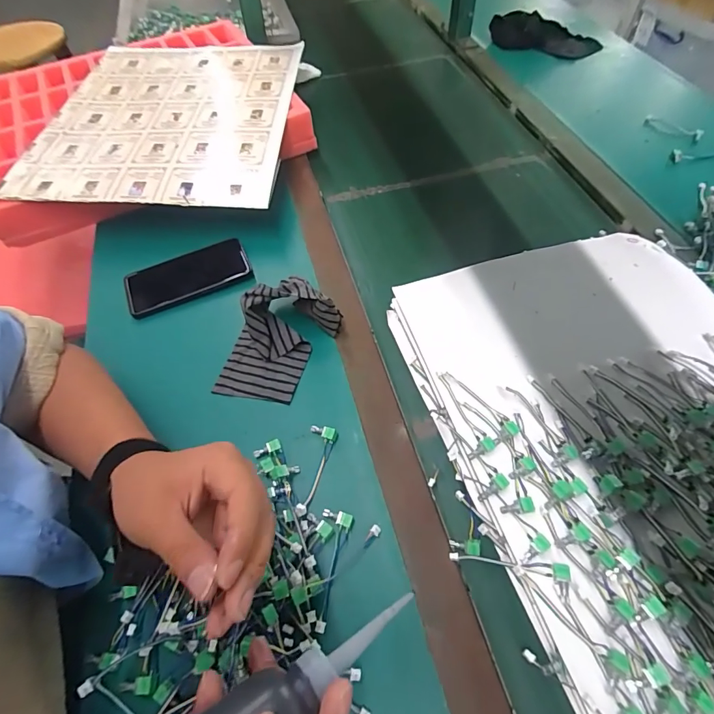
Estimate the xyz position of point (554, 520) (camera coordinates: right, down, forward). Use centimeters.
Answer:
(16.9, 14.0, 35.9)

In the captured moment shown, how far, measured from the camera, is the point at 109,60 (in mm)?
814

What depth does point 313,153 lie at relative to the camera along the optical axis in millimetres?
746

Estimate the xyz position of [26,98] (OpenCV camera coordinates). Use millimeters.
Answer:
(-606, -473, 766)

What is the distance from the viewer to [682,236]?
0.590 meters

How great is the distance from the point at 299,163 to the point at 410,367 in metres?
0.435

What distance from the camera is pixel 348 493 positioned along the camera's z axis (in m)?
0.414

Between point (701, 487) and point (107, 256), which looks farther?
point (107, 256)

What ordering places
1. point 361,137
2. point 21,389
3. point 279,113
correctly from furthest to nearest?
point 361,137 > point 279,113 > point 21,389

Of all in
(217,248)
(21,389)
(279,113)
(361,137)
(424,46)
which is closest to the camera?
(21,389)

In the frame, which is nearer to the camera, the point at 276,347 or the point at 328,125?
the point at 276,347

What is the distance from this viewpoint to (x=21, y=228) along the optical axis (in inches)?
23.88

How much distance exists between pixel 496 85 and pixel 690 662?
3.110 feet

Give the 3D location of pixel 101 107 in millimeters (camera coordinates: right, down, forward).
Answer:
(-440, -431, 721)

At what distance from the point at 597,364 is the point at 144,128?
74.1 centimetres

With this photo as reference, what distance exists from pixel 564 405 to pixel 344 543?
0.819 ft

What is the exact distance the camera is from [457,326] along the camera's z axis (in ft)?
1.534

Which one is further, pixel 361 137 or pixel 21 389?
pixel 361 137

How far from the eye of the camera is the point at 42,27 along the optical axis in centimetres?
127.6

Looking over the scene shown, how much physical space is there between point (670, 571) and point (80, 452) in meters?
0.505

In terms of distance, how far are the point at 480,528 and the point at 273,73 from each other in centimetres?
81.1

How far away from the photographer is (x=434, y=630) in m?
0.345

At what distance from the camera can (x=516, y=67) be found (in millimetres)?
952
